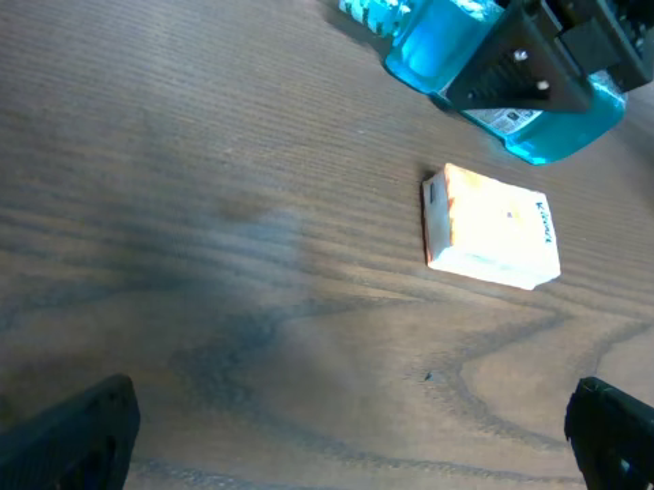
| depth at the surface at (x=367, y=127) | 25.0cm |
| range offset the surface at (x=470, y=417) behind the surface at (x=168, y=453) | 5.2cm |
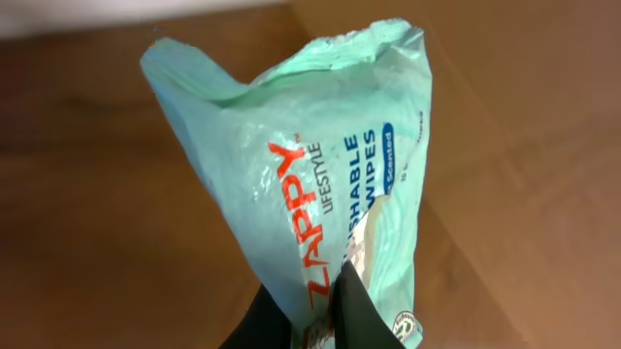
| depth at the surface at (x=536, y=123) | 46.8cm |
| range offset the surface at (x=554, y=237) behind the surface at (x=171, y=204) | 20.5cm |
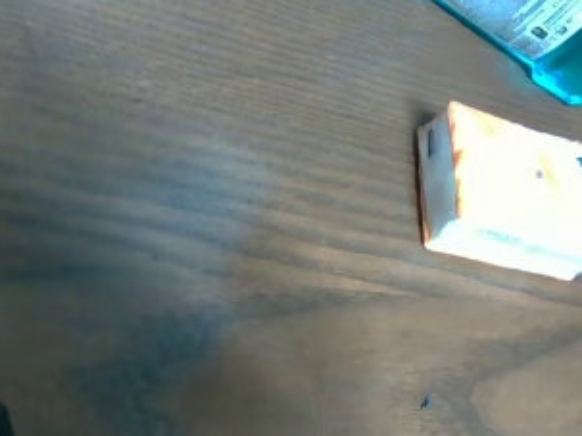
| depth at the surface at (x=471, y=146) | 22.3cm |
